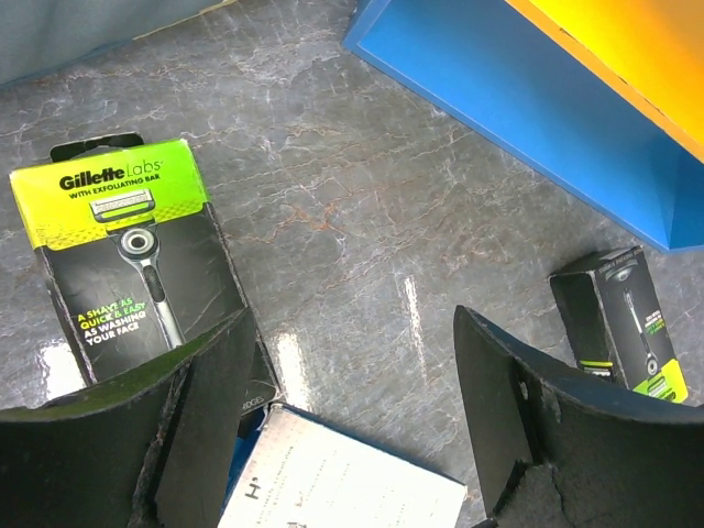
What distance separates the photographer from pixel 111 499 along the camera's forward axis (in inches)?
2.56

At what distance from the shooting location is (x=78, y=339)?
243 millimetres

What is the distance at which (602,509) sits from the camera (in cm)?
6.4

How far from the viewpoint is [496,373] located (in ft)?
0.336

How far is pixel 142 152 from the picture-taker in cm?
26.7

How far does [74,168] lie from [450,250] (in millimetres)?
315

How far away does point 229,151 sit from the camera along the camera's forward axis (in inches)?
13.51

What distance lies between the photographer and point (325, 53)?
0.392 meters

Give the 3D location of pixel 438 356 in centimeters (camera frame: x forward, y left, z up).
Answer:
(40.5, -7.5, -8.6)

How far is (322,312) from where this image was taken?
36.1cm

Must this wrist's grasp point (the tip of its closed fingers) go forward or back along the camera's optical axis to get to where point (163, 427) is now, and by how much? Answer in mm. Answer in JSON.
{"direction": "back", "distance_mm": 70}

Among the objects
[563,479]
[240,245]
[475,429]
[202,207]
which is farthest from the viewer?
[240,245]

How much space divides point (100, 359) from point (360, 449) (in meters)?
0.190

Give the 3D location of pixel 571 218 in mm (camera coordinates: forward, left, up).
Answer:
(509, -253, 56)

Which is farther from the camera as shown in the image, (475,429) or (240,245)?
(240,245)

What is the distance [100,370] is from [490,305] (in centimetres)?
34.3

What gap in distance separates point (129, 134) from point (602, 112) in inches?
21.43

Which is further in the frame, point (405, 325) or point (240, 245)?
point (405, 325)

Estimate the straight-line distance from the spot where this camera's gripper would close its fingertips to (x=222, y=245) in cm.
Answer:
16.1

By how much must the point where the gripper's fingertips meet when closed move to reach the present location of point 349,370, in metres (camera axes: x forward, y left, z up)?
(0.216, 0.006, -0.070)

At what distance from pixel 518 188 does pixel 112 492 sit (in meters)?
0.481

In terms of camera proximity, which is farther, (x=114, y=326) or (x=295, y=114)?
(x=295, y=114)

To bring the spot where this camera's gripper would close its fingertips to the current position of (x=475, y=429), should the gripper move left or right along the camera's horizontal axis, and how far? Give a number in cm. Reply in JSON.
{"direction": "right", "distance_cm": 3.5}

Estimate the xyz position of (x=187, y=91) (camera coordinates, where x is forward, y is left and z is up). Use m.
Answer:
(0.334, 0.133, 0.136)

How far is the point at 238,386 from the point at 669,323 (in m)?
0.634

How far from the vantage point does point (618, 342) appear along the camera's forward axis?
17.34 inches

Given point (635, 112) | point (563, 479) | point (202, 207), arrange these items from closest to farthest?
point (563, 479), point (202, 207), point (635, 112)
